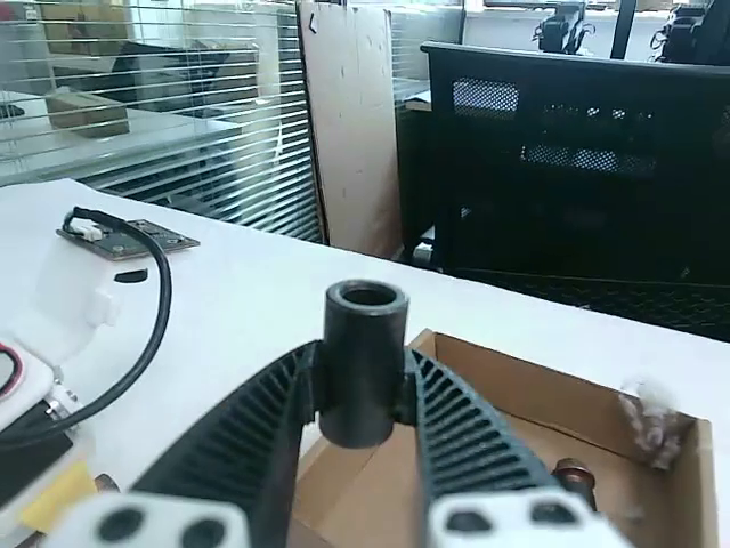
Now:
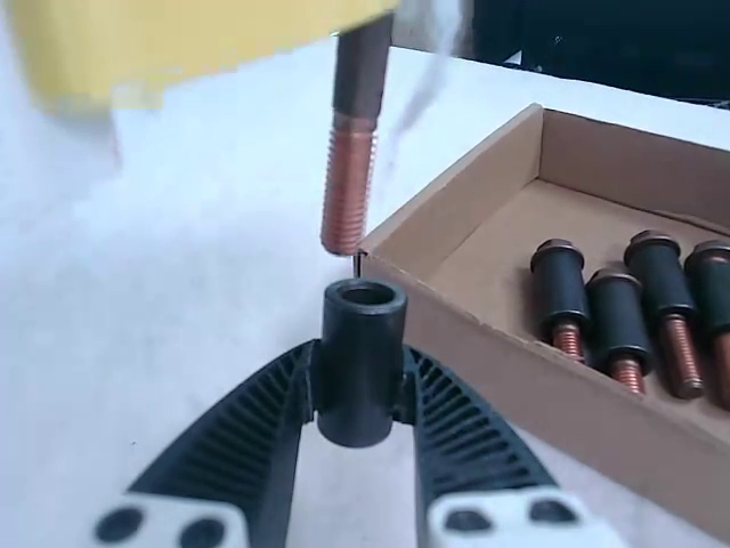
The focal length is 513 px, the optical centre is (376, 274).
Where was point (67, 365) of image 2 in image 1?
out of view
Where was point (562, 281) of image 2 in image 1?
hidden
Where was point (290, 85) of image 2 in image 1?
[223, 291]
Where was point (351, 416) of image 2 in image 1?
moved
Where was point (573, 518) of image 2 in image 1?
on the gripper
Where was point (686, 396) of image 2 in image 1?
out of view
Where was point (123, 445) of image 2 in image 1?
out of view
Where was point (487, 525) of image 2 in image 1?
on the gripper
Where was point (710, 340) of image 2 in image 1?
out of view
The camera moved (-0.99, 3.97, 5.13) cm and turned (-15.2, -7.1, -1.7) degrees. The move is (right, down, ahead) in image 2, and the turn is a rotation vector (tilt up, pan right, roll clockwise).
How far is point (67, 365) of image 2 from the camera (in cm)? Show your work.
In image 1: out of view, so can't triangulate
Depth by eye ≈ 20.5 cm
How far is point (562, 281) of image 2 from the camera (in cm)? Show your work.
In image 1: hidden, so can't triangulate
Depth by eye ≈ 21.1 cm
